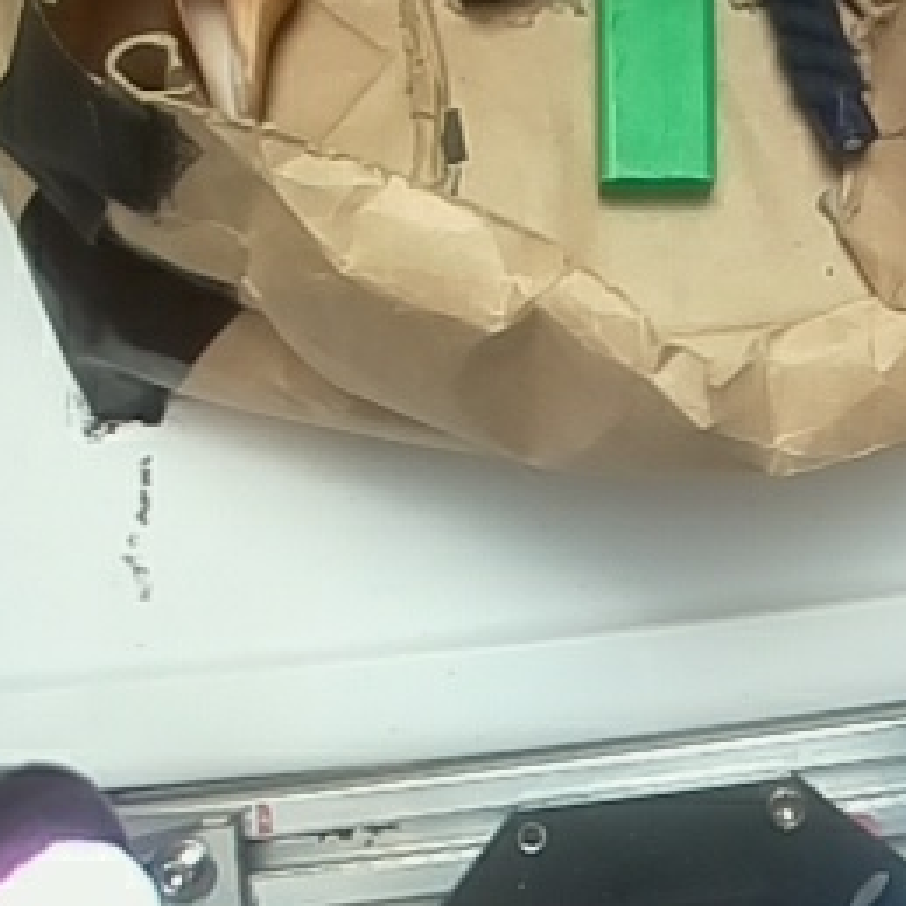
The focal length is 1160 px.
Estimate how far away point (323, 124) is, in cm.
29.3
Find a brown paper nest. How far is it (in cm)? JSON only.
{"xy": [529, 330], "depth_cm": 18.5}
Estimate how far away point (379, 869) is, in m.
0.278
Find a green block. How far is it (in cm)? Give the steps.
Location: (659, 64)
Opposite edges: (596, 69), (715, 69)
Size in the image = 715 - 596 = 119 px
Actual size ~ 3.0 cm
Depth = focal length * actual size / size in the image = 1160 * 3.0 / 119 = 29.2 cm
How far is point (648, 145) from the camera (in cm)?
28.3
